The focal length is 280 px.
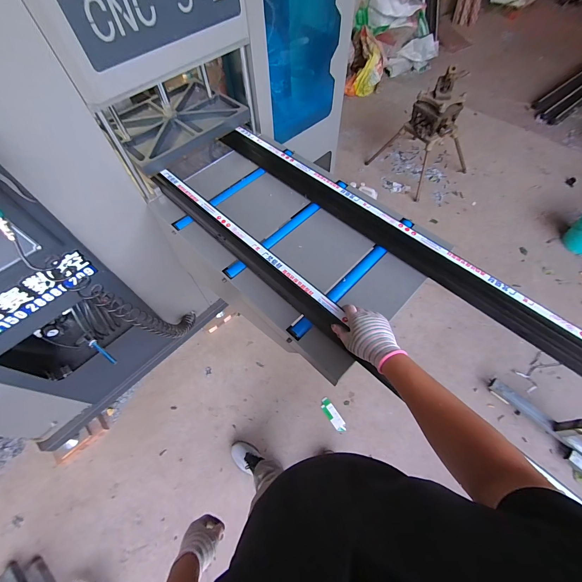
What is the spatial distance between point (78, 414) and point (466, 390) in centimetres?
192.9

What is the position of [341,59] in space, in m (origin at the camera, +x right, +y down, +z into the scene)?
(0.200, -0.925, 1.125)

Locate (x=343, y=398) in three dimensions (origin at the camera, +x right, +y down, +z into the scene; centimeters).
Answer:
(28.1, 57.6, 151.5)

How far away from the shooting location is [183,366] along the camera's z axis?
5.246ft

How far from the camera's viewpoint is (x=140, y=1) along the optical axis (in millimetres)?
595

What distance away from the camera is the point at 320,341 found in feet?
2.235

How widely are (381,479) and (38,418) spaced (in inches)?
59.76

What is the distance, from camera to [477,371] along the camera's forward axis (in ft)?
5.135

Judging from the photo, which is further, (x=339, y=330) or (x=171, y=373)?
(x=171, y=373)

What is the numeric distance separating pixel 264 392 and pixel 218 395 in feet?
0.824

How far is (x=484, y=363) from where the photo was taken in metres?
1.604

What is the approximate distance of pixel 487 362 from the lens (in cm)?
160.7

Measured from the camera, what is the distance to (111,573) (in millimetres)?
1208

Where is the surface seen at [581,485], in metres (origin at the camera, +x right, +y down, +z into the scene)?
(1.326, 0.889, 1.286)

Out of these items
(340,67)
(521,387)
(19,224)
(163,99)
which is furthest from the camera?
(521,387)

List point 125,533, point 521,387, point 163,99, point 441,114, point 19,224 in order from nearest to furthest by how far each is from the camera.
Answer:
point 19,224 → point 163,99 → point 125,533 → point 521,387 → point 441,114

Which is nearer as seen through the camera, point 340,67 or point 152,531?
point 340,67

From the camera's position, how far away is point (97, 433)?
4.764 ft

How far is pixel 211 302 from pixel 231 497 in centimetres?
93.4

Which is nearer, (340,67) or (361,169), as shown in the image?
(340,67)

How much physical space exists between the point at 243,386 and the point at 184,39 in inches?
57.04

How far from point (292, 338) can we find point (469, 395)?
1.338 metres

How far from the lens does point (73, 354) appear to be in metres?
1.158
